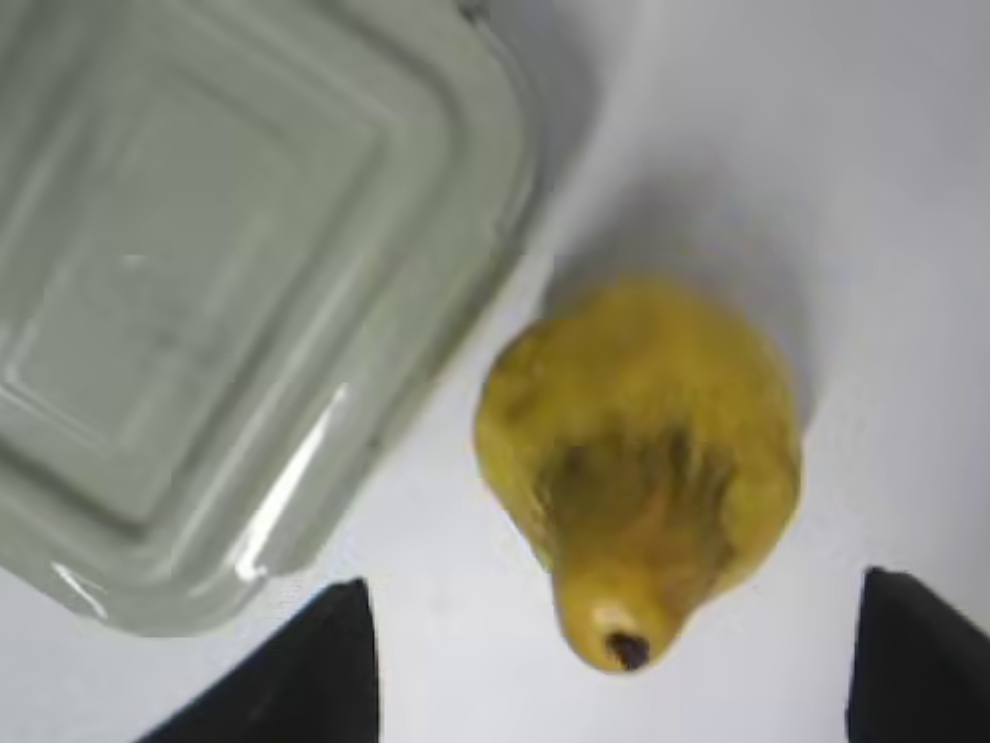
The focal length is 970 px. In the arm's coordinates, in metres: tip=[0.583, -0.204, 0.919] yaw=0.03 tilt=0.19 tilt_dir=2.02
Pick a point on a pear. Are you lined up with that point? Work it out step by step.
Pear: pixel (650, 451)
Spot straight below the gripper: (627, 527)
Offset right in the image ~ 0.003 m
Offset up in the image ~ 0.009 m
Image right, in the arm's axes = (cos(yaw), sin(yaw)) = (cos(0.03), sin(0.03)) = (1.000, 0.030)
Image up, in the arm's axes = (-sin(yaw), cos(yaw)) = (-0.030, 1.000)
Move = offset right * image right + offset up * image up = 0.003 * (1.000, 0.030) + 0.009 * (-0.030, 1.000) = (0.003, 0.009) m
Target = tip + move = (0.583, -0.204) + (0.003, 0.009) = (0.586, -0.195) m
Distance to move = sqrt(0.003**2 + 0.009**2) = 0.009 m
Lined up (within 0.02 m)? 0.009 < 0.02, so yes
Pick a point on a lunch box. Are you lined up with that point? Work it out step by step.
Lunch box: pixel (200, 299)
Spot straight below the gripper: (627, 527)
Offset right in the image ~ -0.081 m
Offset up in the image ~ 0.034 m
Image right, in the arm's axes = (cos(yaw), sin(yaw)) = (cos(0.03), sin(0.03)) = (1.000, 0.030)
Image up, in the arm's axes = (-sin(yaw), cos(yaw)) = (-0.030, 1.000)
Move = offset right * image right + offset up * image up = -0.081 * (1.000, 0.030) + 0.034 * (-0.030, 1.000) = (-0.082, 0.032) m
Target = tip + move = (0.583, -0.204) + (-0.082, 0.032) = (0.501, -0.172) m
Distance to move = sqrt((-0.082)**2 + 0.032**2) = 0.088 m
Lined up (within 0.02 m)? 0.088 >= 0.02, so no
